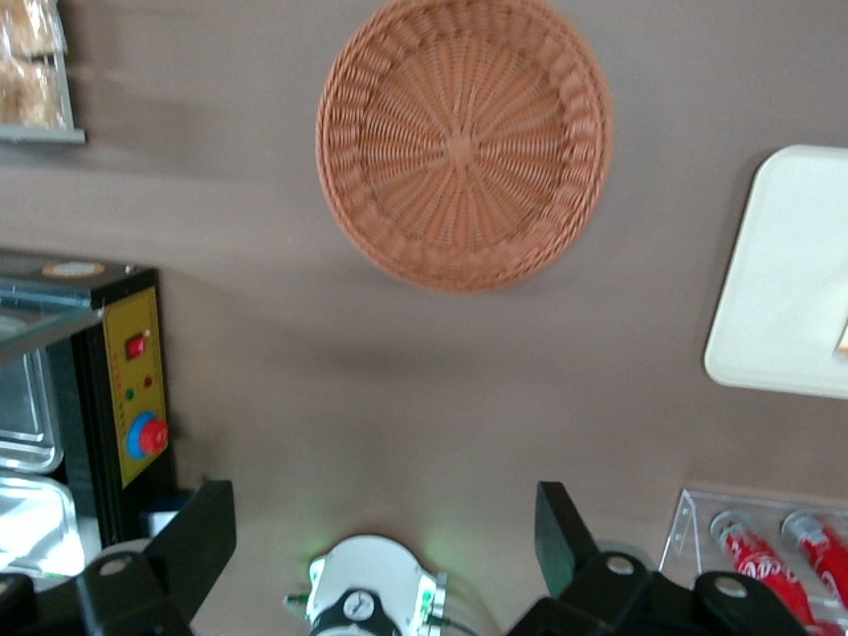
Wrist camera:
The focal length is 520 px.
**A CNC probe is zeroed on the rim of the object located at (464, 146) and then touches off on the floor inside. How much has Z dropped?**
48 mm

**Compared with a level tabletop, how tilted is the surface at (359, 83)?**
57 deg

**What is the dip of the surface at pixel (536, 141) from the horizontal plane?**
2 deg

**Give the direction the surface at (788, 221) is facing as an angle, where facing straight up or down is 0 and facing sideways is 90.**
1 deg

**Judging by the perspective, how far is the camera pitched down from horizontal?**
71 deg

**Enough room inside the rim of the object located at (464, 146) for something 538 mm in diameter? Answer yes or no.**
no

